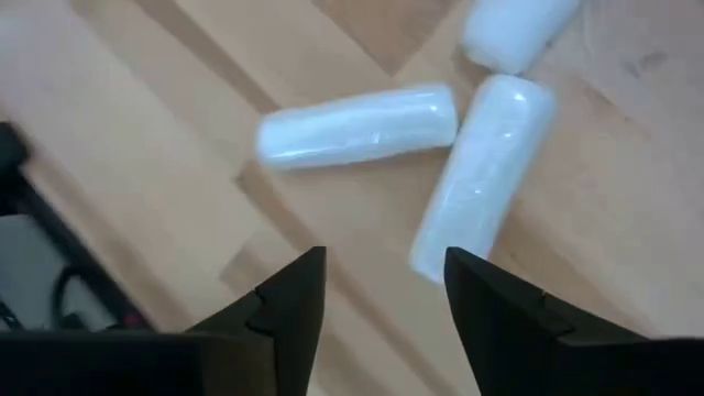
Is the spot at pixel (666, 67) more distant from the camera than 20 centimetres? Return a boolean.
False

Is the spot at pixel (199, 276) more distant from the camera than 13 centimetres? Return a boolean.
True

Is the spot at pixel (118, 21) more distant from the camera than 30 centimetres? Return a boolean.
False

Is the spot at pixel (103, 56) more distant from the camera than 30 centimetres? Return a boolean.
False

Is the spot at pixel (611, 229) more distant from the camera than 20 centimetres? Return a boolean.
False

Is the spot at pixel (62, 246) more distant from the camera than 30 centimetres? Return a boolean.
False

